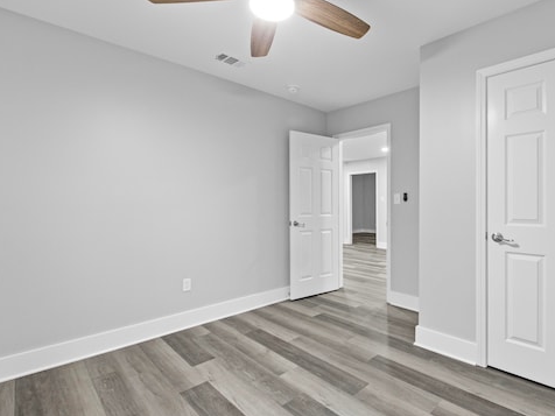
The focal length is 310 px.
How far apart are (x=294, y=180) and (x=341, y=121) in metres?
1.19

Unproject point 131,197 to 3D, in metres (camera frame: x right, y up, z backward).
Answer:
(-1.24, 0.09, -2.87)

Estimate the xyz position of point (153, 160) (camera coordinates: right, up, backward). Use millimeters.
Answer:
(-1103, 432, -2980)

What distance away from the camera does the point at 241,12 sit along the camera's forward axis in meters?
2.23

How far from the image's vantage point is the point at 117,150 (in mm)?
2797

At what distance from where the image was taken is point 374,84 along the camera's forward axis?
341 centimetres

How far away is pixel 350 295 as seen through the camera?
13.1 feet

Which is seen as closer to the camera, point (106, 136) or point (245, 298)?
point (106, 136)

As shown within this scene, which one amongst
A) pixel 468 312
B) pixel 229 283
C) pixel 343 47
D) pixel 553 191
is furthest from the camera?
pixel 229 283

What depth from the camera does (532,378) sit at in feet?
6.20

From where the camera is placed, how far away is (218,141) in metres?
3.39

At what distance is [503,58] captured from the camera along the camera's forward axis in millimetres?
2038

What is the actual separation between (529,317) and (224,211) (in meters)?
2.80

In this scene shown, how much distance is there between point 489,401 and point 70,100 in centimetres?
357

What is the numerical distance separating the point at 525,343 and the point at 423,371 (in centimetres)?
70

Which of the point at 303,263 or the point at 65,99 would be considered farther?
the point at 303,263

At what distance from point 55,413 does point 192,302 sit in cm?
135

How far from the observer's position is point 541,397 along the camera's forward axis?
1733 millimetres

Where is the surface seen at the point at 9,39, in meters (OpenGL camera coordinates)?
(-1.82, 1.16, -2.39)

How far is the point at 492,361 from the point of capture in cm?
208

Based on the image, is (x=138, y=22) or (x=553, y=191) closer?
(x=553, y=191)

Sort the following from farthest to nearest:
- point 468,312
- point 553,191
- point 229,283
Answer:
1. point 229,283
2. point 468,312
3. point 553,191

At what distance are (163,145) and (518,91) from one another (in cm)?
289
